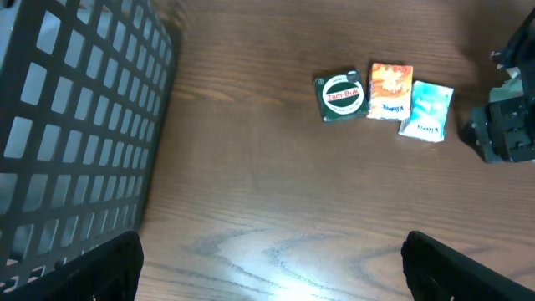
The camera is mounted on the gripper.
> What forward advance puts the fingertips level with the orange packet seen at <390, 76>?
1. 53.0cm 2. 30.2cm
2.
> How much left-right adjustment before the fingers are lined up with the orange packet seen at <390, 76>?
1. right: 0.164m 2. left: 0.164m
1.
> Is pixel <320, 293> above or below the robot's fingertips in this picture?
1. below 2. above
1.
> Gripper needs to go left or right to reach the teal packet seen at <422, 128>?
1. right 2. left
1.
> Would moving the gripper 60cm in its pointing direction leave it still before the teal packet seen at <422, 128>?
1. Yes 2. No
2.
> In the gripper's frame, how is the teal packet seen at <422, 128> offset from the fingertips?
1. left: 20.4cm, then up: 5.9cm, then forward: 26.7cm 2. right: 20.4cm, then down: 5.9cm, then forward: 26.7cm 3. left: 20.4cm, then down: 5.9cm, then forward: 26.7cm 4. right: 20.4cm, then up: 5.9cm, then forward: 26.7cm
2.
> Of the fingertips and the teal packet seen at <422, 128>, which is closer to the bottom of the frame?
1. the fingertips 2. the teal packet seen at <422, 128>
1.
